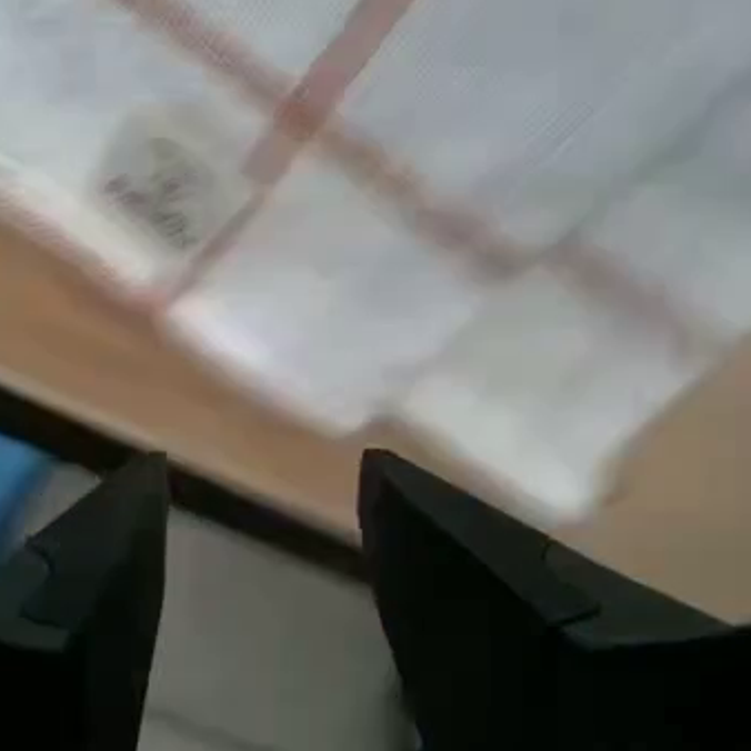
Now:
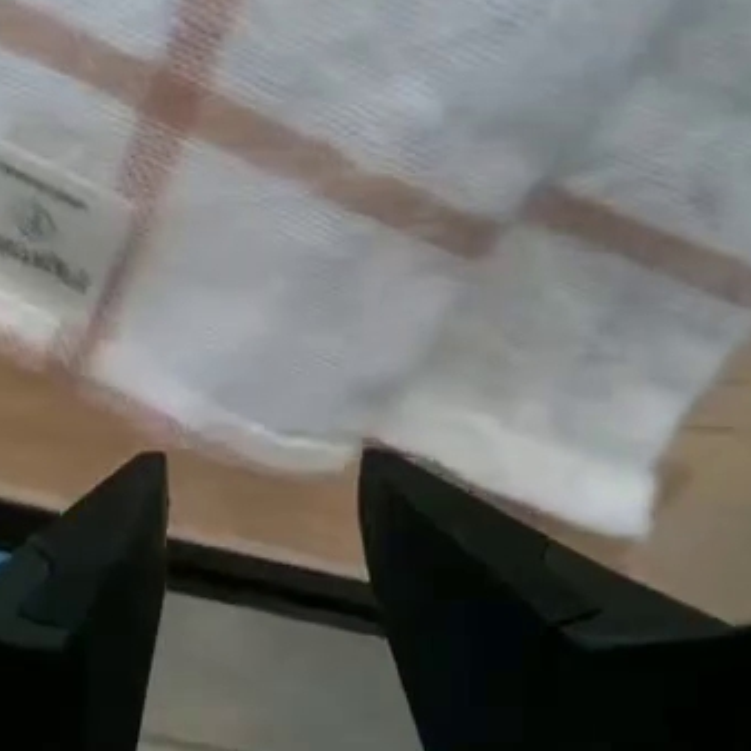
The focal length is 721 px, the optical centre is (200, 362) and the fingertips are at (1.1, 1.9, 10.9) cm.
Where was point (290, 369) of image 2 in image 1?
[337, 342]
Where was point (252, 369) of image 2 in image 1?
[307, 337]
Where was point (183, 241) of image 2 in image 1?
[281, 225]
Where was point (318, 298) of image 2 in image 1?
[374, 292]
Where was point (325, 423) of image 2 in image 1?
[356, 388]
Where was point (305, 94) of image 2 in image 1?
[402, 135]
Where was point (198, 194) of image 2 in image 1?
[302, 193]
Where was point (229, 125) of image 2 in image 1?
[338, 146]
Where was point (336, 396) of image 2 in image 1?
[370, 370]
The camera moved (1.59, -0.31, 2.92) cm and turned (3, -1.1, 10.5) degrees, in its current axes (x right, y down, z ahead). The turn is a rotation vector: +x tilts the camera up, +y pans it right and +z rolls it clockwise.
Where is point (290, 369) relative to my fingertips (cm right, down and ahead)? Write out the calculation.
Same point in image 1: (337, 342)
Lens distortion: small
Corrected for the turn = (337, 342) rotated by (-3, 1.1, -10.5) degrees = (349, 354)
Disparity in x = 349 − 290 = 59 px
Pixels from centre = 349 − 200 = 149 px
Depth = (focal length × move right − pixels from centre × move ahead) / disparity = (721 × 1.59 − 149 × 2.92) / 59 = (1146.39 − 435.08) / 59 = 711.31 / 59 = 12.1 cm
Right of the camera = (x − centre x) × depth / focal length = (290 − 200) × 12.1 / 721 = 1.5 cm
Down from the camera = (y − centre y) × depth / focal length = (369 − 362) × 12.1 / 721 = 0.1 cm
From the fingertips = (right, down, depth) − fingertips = (1.5, 0.1, 12.1) − (1.1, 1.9, 10.9) = (0.4, -1.8, 1.2) cm
Would closing now pinch that exact spot? no
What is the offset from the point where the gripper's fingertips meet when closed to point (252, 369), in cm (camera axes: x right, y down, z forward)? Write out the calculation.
Same point in image 1: (307, 337)
Lens distortion: small
Corrected for the turn = (307, 337) rotated by (-3, 1.1, -10.5) degrees = (318, 354)
Disparity in x = 318 − 252 = 66 px
Pixels from centre = 318 − 200 = 118 px
Depth = (focal length × move right − pixels from centre × move ahead) / disparity = (721 × 1.59 − 118 × 2.92) / 66 = (1146.39 − 344.56) / 66 = 801.83 / 66 = 12.1 cm
Right of the camera = (x − centre x) × depth / focal length = (252 − 200) × 12.1 / 721 = 0.9 cm
Down from the camera = (y − centre y) × depth / focal length = (369 − 362) × 12.1 / 721 = 0.1 cm
From the fingertips = (right, down, depth) − fingertips = (0.9, 0.1, 12.1) − (1.1, 1.9, 10.9) = (-0.2, -1.8, 1.2) cm
Would closing now pinch that exact spot? no
